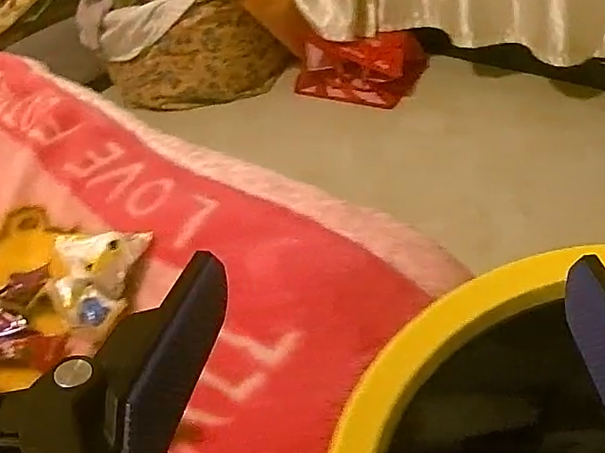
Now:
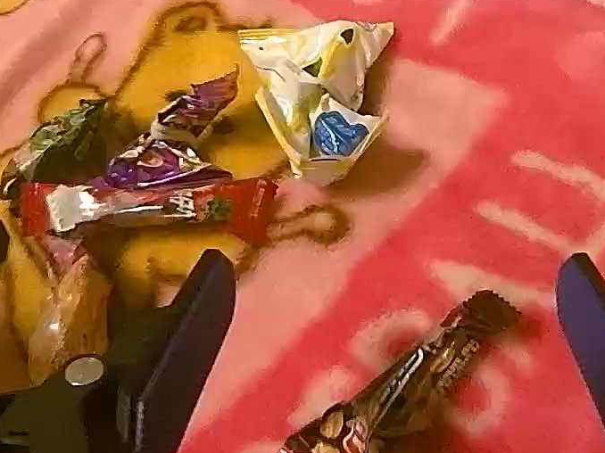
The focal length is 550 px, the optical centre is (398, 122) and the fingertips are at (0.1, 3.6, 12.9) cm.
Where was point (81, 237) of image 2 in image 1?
out of view
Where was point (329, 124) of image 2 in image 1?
[89, 305]
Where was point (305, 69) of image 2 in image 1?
[87, 266]
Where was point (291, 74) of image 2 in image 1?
[77, 270]
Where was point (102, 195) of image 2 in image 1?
out of view
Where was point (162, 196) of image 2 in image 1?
out of view
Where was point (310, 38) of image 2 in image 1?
[95, 244]
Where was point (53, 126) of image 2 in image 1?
out of view
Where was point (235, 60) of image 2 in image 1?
[50, 255]
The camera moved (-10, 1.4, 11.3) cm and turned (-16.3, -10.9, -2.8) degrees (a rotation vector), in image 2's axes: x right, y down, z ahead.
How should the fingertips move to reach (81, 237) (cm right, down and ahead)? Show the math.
Same point in image 1: out of view, so can't triangulate
Estimated depth ≈ 18.9 cm
Right of the camera ≈ -12.6 cm
Down from the camera ≈ 4.6 cm
From the fingertips = (right, down, depth) - fingertips = (-12.6, 4.6, 18.9) - (0.1, 3.6, 12.9) = (-12.7, 1.0, 6.0) cm
Between the fingers? no
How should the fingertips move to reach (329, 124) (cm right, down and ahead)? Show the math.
Same point in image 1: (89, 305)
Lens distortion: too large to triangulate
Estimated depth ≈ 20.0 cm
Right of the camera = (x - centre x) · depth / focal length = (329 - 398) · 20.0 / 550 = -2.5 cm
Down from the camera = (y - centre y) · depth / focal length = (124 - 122) · 20.0 / 550 = 0.1 cm
From the fingertips = (right, down, depth) - fingertips = (-2.5, 0.1, 20.0) - (0.1, 3.6, 12.9) = (-2.6, -3.5, 7.1) cm
Between the fingers? no
